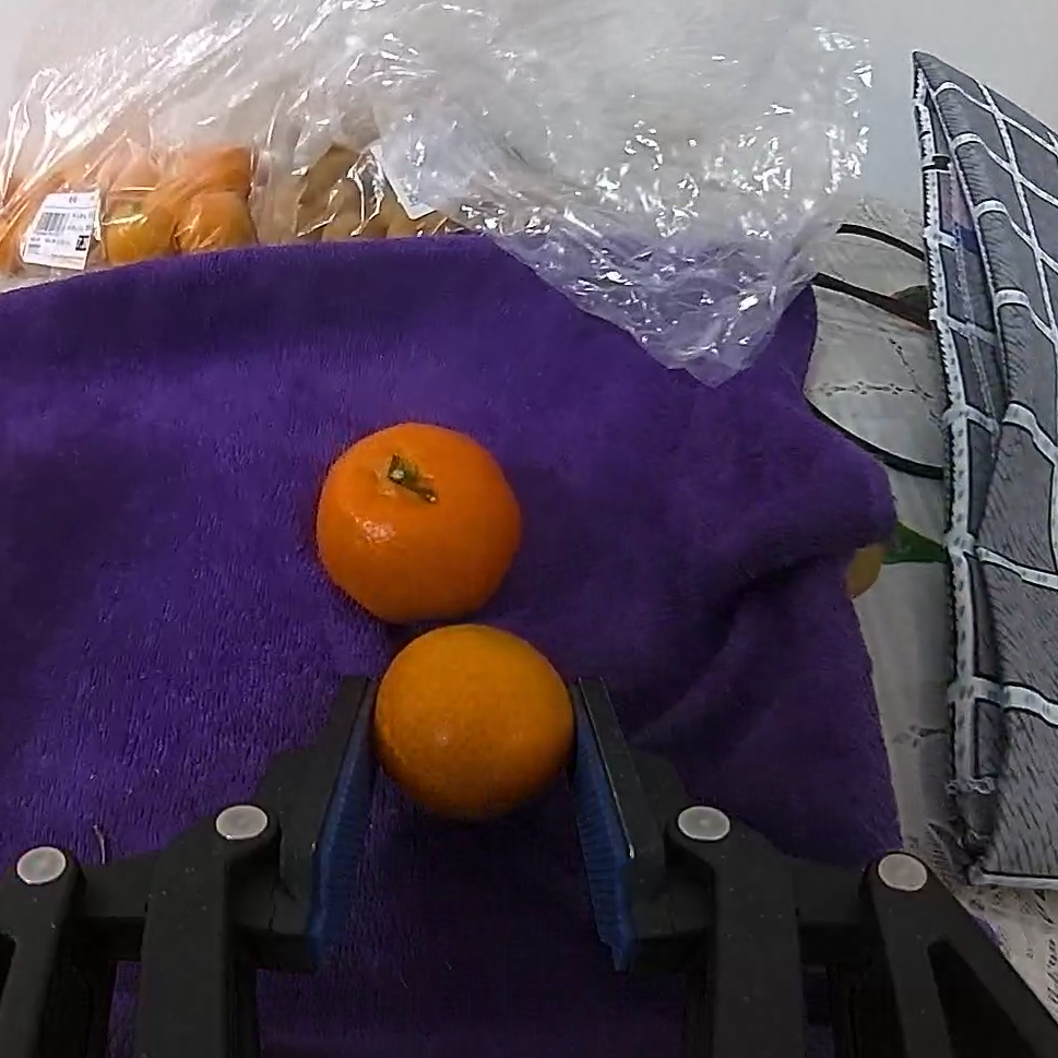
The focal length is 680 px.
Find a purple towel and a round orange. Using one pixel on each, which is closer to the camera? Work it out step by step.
Purple towel: pixel (85, 622), depth ≈ 14.8 cm
Round orange: pixel (418, 514), depth ≈ 12.6 cm
Comparison: 12.6 < 14.8
Closer to the camera: round orange
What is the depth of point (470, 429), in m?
0.181
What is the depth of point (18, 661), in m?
0.142
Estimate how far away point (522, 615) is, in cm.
14.6
